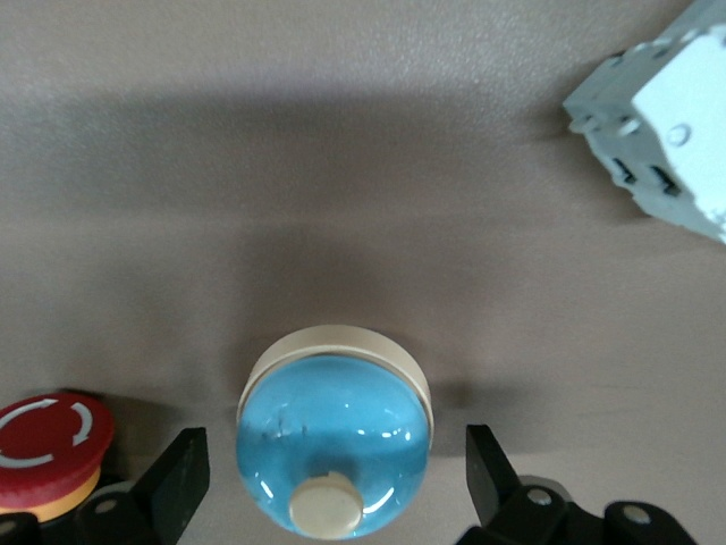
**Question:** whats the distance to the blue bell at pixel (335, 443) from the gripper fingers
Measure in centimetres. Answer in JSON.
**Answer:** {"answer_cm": 5}

